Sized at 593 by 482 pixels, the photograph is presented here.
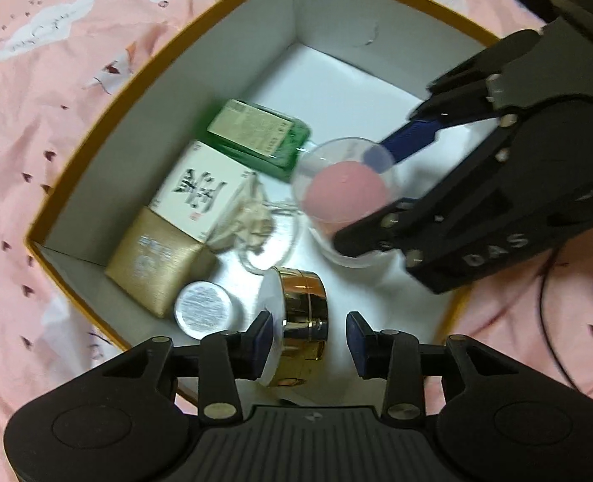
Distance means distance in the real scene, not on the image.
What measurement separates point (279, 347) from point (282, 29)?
28.7 centimetres

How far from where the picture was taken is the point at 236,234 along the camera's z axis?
0.226 meters

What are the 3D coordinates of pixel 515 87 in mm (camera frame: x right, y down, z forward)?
(87, -62, 92)

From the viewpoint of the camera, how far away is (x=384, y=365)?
0.100 metres

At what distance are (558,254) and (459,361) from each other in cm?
20.7

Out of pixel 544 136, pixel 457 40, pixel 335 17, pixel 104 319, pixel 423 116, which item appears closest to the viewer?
pixel 544 136

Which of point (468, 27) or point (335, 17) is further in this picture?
point (335, 17)

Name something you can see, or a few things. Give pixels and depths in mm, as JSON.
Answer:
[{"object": "cloth drawstring pouch", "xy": [249, 213], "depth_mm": 225}, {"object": "gold jar", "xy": [299, 322], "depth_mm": 136}]

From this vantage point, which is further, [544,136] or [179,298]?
[179,298]

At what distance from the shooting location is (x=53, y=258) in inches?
5.64

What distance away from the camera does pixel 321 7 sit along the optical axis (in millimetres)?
236

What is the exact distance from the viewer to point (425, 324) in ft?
0.758

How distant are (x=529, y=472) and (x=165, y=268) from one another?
0.213m

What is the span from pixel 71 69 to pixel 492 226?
47.0cm

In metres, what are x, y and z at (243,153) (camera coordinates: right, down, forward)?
(-0.042, -0.069, 0.240)

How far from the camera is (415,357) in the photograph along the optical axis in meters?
0.083

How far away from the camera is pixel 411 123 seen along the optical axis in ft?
0.537

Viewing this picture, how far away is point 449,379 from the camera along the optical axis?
80mm
